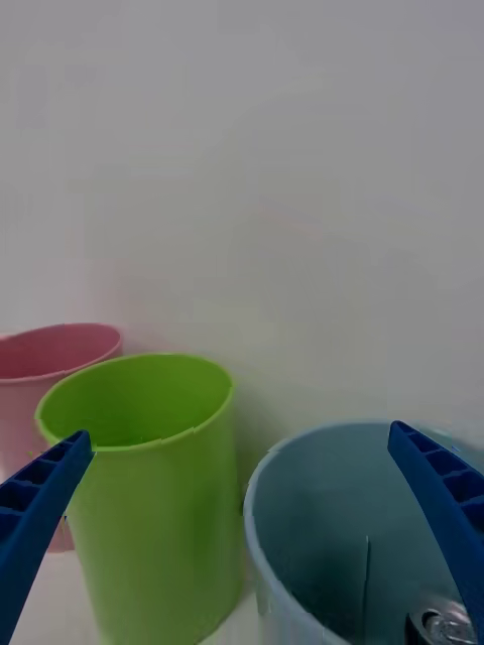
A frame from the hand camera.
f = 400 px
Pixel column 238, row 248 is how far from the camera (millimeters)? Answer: About 373 millimeters
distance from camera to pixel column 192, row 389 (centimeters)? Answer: About 39.8 centimeters
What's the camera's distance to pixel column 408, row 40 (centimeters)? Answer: About 24.7 centimeters
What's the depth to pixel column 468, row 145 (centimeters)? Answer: About 24.5 centimeters
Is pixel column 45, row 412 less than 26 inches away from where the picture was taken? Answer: Yep
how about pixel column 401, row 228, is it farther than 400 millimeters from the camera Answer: Nope
